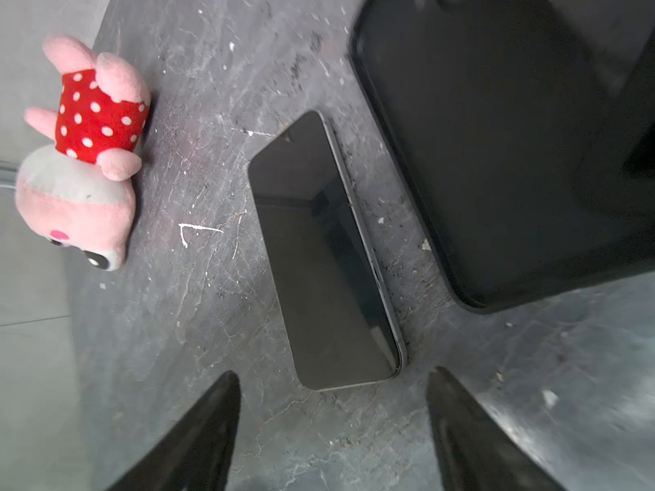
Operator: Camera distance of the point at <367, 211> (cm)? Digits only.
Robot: 15.2
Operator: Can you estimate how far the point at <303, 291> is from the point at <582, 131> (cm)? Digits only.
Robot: 15.0
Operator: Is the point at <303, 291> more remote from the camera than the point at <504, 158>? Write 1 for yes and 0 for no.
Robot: 1
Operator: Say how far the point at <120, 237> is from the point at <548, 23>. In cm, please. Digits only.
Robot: 38.2
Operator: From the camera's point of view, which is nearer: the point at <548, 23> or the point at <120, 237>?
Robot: point at <548, 23>
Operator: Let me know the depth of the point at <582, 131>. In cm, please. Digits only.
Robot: 10.1
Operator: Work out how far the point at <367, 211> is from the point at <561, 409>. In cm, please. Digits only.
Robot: 11.2
